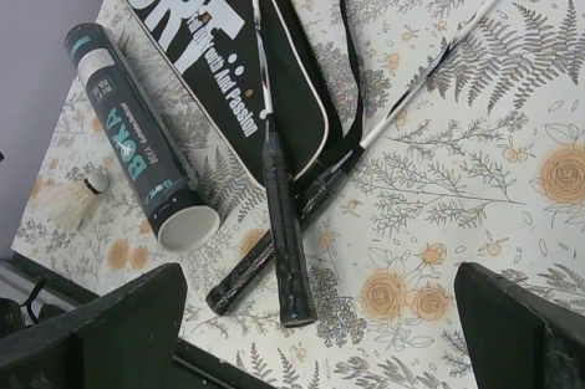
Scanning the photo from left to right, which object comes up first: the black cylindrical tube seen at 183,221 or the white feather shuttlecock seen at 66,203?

the white feather shuttlecock

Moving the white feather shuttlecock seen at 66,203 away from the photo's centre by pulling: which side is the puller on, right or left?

left

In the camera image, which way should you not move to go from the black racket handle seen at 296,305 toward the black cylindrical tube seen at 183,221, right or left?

right

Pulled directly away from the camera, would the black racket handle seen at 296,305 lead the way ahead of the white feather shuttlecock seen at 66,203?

no

